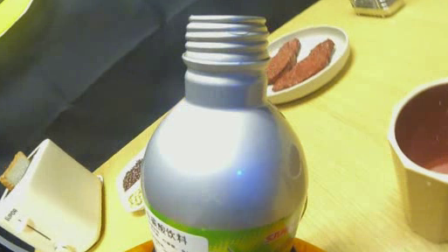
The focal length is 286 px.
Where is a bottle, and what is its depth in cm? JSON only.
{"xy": [223, 180], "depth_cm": 8.2}
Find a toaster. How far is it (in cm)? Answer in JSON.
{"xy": [54, 202], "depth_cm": 33.7}
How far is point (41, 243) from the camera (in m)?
0.332
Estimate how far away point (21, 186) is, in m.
0.310
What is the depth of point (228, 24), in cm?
8.2
